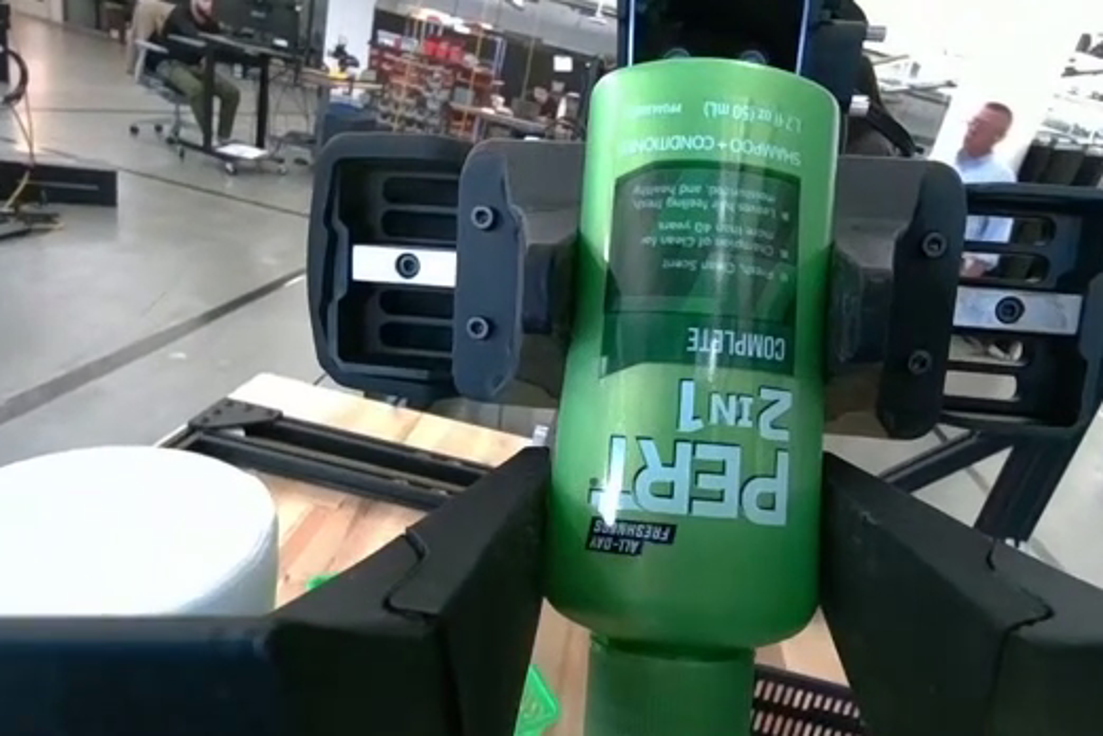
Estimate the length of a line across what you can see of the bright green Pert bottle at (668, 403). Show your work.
Actual size ≈ 3.7 cm
Edges: (563, 399), (821, 411)
Size in pixels = √((821 - 563)² + (411 - 399)²) = 258 px
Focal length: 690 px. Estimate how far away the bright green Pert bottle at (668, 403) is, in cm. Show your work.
Depth = focal length × actual size / size in pixels = 690 × 3.7 / 258 = 9.9 cm
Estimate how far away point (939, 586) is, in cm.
6.6
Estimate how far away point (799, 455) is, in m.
0.10
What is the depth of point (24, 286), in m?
2.98
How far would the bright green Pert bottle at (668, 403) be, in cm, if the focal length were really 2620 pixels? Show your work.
Depth = focal length × actual size / size in pixels = 2620 × 3.7 / 258 = 37.6 cm
